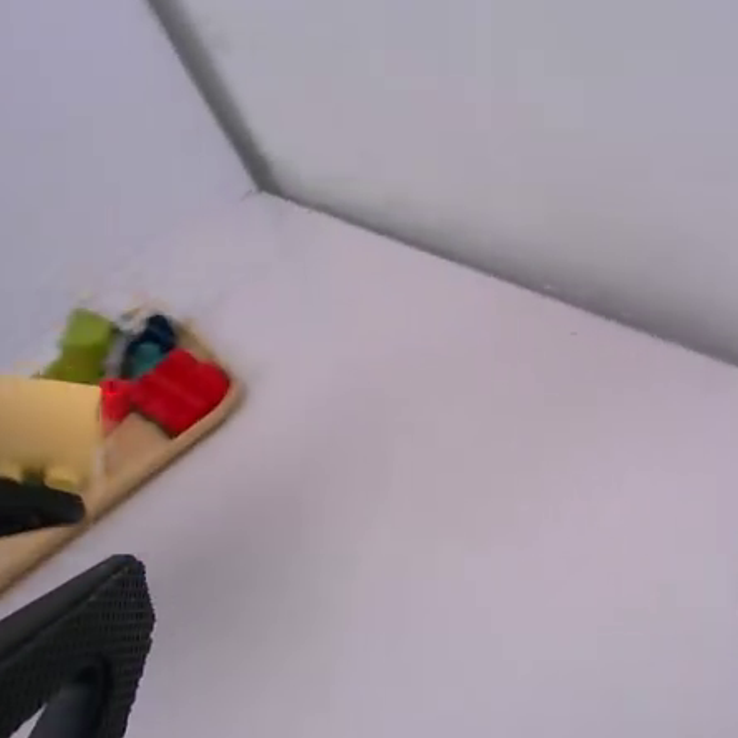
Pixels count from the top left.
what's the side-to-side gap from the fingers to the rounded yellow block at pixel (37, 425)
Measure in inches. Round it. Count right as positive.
-5
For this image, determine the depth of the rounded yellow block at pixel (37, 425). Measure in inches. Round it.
8
